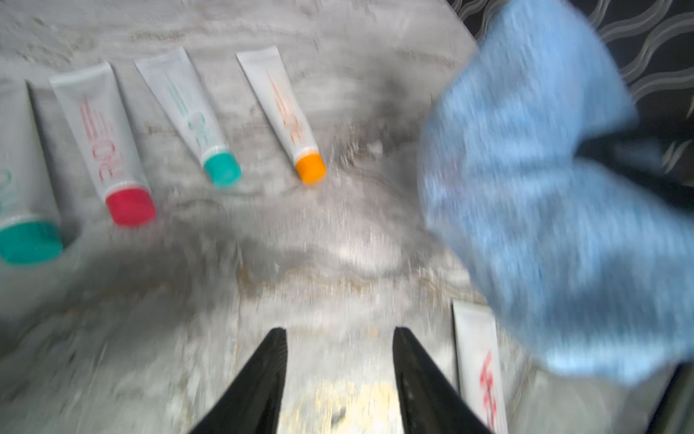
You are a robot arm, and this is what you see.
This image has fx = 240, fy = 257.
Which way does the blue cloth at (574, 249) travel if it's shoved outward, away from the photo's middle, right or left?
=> right
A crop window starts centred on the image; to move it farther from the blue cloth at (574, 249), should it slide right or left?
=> left
